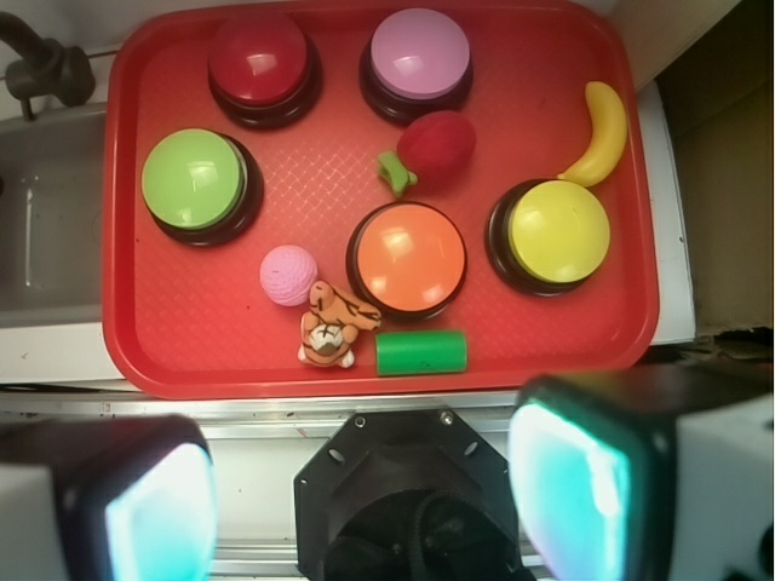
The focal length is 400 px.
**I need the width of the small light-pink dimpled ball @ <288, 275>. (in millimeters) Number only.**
36

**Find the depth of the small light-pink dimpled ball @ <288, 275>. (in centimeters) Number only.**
26.3

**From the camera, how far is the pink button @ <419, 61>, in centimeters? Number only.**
27.6

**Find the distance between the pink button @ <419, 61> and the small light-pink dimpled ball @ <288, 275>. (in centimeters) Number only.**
17.7

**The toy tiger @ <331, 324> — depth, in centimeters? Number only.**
27.1

